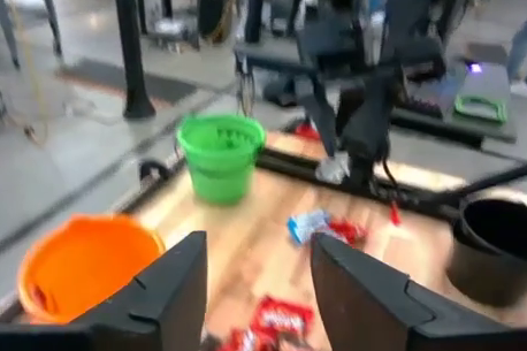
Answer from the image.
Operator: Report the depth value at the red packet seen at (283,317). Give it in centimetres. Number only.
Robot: 53.0
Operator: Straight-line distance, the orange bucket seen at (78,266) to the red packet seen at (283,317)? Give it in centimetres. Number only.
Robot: 29.4
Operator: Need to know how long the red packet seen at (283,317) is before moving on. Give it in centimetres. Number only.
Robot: 7.7
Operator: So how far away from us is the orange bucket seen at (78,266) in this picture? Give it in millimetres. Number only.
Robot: 505
